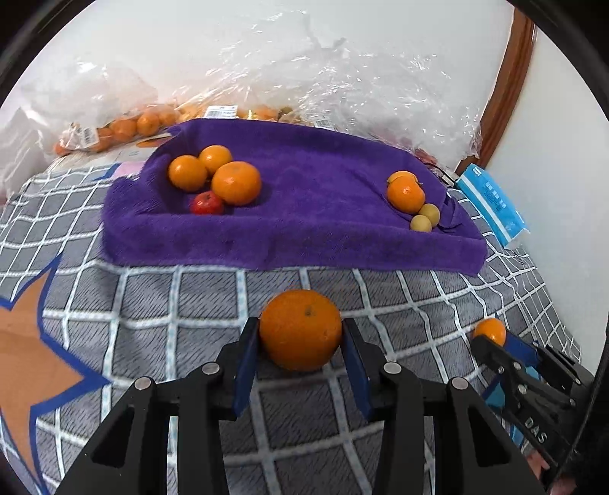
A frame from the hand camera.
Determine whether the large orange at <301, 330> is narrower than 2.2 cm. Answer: no
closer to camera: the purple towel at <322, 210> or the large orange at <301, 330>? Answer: the large orange
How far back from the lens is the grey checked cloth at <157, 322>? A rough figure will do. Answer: ~11 cm
